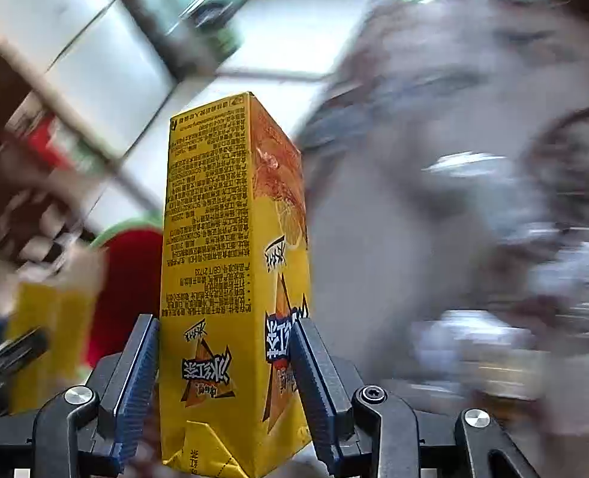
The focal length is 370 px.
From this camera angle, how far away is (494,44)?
38.7cm

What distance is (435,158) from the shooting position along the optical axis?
0.335m

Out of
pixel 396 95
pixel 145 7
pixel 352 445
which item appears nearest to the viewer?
pixel 352 445

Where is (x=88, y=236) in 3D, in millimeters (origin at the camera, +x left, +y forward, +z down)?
(376, 601, -3)

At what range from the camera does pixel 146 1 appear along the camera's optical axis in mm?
1379

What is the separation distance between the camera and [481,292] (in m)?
0.270

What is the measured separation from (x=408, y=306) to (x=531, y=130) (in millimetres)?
236

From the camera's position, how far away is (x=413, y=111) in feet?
1.206

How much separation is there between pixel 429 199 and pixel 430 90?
14.7 centimetres

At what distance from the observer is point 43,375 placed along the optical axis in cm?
19.4

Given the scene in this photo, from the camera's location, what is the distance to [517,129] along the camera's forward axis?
327mm

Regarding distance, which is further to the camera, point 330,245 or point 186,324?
point 330,245

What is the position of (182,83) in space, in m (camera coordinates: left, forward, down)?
(0.582, 1.792, -0.844)

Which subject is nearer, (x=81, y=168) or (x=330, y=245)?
(x=330, y=245)

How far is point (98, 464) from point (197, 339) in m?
0.049

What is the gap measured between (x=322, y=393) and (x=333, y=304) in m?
0.213

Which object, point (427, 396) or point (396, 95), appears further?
point (396, 95)

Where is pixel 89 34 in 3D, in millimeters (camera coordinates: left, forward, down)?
(836, 1208, -884)

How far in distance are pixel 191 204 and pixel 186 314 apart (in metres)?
0.034

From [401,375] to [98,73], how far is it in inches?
64.59

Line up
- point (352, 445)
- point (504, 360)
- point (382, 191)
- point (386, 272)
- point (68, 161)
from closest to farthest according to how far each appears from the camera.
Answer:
point (352, 445) → point (504, 360) → point (386, 272) → point (382, 191) → point (68, 161)

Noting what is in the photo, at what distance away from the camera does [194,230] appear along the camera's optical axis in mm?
108

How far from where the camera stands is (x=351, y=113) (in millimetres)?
385
